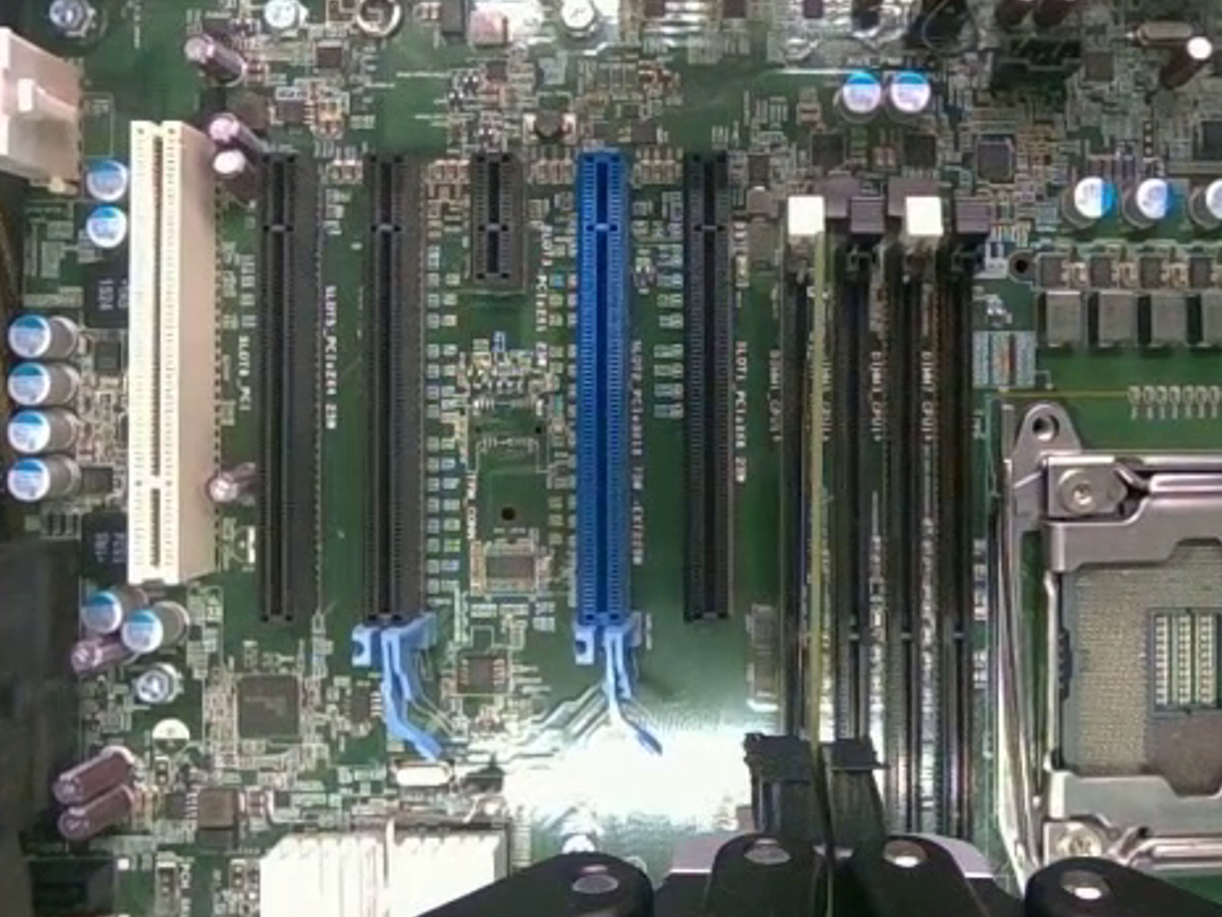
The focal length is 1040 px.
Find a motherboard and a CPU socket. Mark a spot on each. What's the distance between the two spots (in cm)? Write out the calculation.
Motherboard: pixel (813, 340), depth ~ 20.5 cm
CPU socket: pixel (1194, 702), depth ~ 20.7 cm
Offset in the image plane ~ 10.6 cm
Depth offset = 20.7 - 20.5 = 0.2 cm
Straight-line distance = sqrt(offset in the image plane**2 + depth offset**2) = sqrt(10.6**2 + 0.2**2) = 10.6 cm
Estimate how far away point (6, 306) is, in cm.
20.1
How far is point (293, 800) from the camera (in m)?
0.204
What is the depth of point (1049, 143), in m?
0.211
